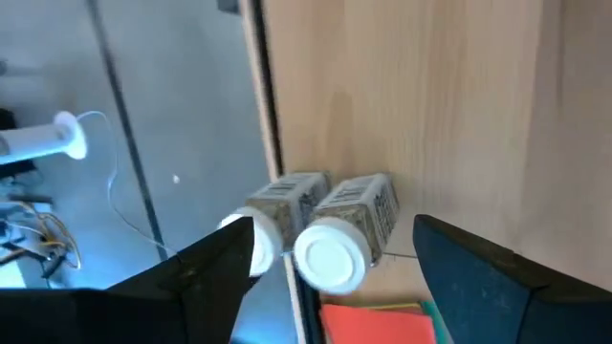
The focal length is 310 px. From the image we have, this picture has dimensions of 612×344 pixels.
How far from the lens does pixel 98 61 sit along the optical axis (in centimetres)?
161.2

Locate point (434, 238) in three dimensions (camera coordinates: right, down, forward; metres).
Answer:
(0.037, 0.019, 0.090)

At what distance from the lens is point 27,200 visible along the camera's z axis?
2.413 metres

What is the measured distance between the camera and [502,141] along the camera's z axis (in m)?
0.214

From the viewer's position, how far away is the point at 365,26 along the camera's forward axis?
230 millimetres

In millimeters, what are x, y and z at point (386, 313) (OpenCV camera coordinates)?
(85, 150, 332)

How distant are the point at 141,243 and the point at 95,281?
0.825m

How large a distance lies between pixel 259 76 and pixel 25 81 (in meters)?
2.488

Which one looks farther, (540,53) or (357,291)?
(357,291)

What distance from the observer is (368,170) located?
10.33 inches

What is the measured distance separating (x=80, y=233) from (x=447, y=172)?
270.4 cm

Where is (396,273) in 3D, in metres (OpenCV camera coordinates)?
(0.095, 0.107, 0.333)

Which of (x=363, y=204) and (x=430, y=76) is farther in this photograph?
(x=430, y=76)

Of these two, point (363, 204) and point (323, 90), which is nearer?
point (363, 204)

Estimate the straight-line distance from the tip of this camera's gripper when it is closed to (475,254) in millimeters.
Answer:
47

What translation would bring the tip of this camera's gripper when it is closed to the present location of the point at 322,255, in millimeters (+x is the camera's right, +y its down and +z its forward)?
(-2, 28, 68)

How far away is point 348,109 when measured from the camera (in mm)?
254

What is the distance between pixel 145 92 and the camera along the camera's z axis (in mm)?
1526

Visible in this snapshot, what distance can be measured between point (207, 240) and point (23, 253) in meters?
3.352

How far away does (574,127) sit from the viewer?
23.1cm

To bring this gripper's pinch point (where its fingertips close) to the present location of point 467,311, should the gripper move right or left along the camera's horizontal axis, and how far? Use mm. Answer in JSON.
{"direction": "right", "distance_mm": 29}

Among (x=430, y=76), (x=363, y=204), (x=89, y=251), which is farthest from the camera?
(x=89, y=251)

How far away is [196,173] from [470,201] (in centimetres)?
146.4

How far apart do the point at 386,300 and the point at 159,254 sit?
186.5 centimetres

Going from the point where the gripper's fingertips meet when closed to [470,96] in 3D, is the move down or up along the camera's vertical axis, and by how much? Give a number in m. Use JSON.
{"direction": "up", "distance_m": 0.073}

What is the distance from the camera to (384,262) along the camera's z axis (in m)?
0.334

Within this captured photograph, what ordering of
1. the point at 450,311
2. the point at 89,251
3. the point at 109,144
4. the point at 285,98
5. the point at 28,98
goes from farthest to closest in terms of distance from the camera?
the point at 89,251
the point at 28,98
the point at 109,144
the point at 285,98
the point at 450,311
